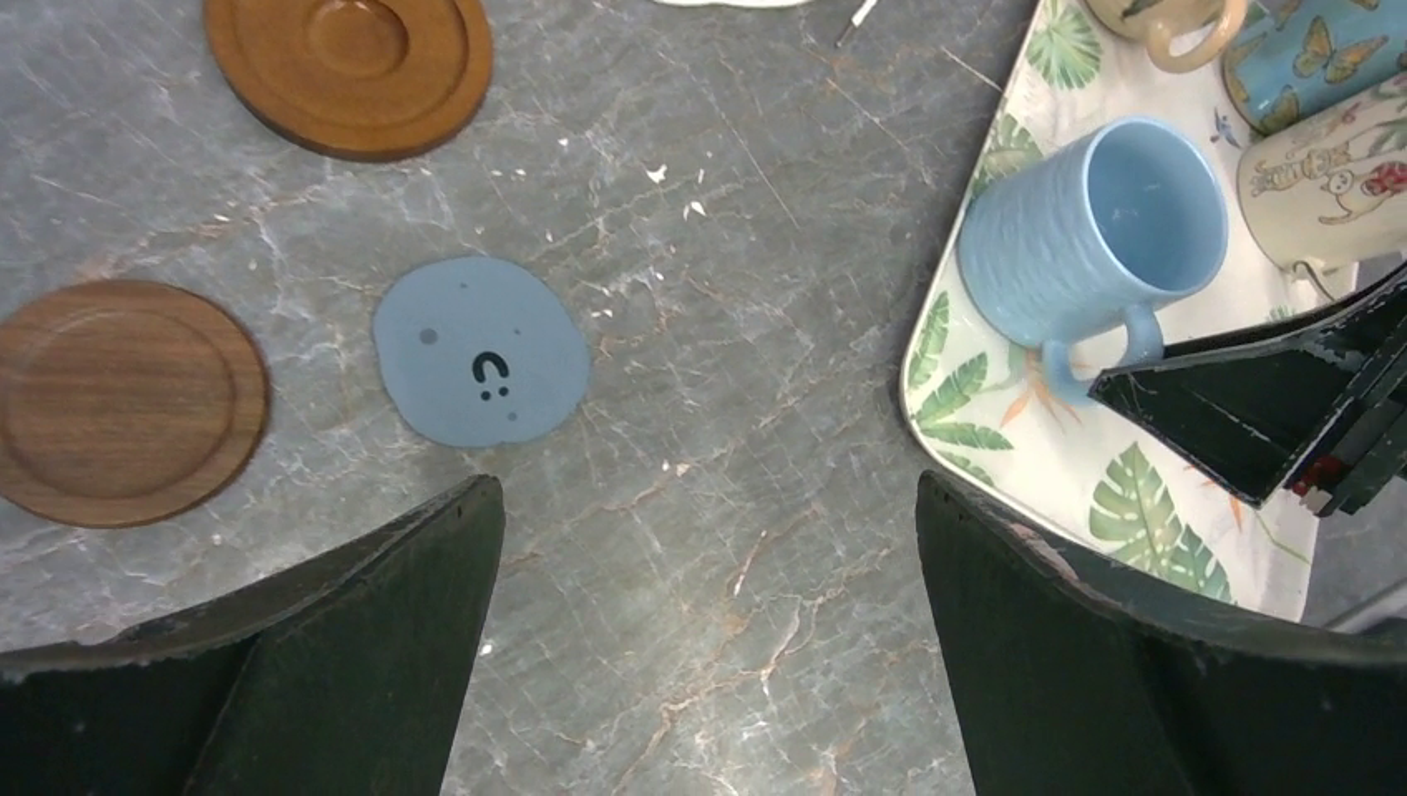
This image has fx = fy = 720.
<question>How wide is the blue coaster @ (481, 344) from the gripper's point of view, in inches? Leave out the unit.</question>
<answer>3.2</answer>
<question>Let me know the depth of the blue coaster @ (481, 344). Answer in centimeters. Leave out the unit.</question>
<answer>30.3</answer>
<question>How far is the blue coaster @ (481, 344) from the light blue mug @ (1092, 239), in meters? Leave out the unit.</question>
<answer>0.271</answer>
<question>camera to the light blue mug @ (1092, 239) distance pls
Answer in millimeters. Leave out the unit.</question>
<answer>317</answer>
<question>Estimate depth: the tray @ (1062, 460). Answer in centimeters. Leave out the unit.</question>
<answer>39.9</answer>
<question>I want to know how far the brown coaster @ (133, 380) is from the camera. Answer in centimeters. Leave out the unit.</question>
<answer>25.6</answer>
